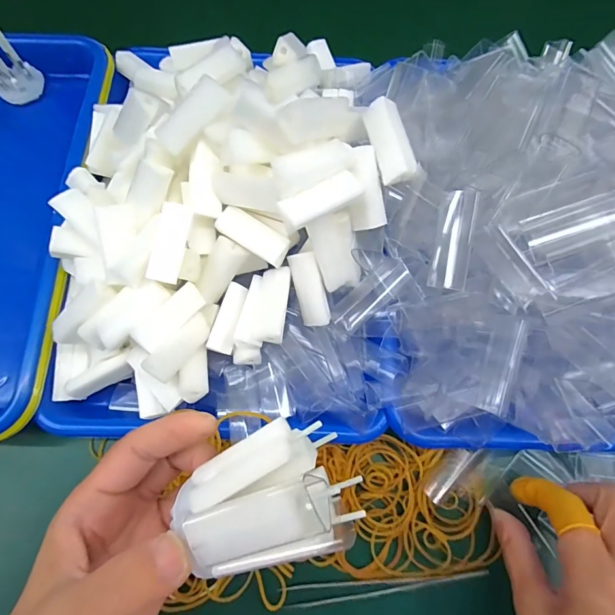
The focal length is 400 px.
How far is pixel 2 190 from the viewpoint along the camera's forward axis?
1.190ft

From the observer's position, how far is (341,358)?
272 millimetres

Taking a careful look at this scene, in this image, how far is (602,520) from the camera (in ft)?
0.703

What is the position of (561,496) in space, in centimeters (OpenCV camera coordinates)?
(14.5, 10.8, 22.7)

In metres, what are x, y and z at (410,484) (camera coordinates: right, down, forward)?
(0.072, 0.123, 0.274)

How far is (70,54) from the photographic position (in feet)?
1.151

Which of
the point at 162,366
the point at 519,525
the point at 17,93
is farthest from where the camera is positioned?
the point at 17,93

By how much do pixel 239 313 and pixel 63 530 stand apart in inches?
5.32

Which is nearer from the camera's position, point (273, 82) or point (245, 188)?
point (245, 188)

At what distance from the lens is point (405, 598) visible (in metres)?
0.273

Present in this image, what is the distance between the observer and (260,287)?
0.252 m

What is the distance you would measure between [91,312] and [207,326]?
69 millimetres

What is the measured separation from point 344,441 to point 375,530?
0.207 feet

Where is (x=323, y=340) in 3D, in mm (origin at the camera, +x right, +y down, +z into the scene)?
(11, 23, 274)

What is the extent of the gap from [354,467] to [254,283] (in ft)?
0.478

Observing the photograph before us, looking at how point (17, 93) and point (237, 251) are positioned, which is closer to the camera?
point (237, 251)

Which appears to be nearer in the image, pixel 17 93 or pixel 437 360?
pixel 437 360

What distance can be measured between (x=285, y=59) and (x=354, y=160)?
0.126 metres

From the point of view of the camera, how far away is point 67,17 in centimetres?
149.7

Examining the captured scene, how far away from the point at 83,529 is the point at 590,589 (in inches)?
9.44

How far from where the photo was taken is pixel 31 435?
0.870ft

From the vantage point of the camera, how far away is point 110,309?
236 mm

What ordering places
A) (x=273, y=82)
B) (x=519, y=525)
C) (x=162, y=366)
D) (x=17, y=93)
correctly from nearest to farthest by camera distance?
(x=162, y=366) < (x=519, y=525) < (x=273, y=82) < (x=17, y=93)
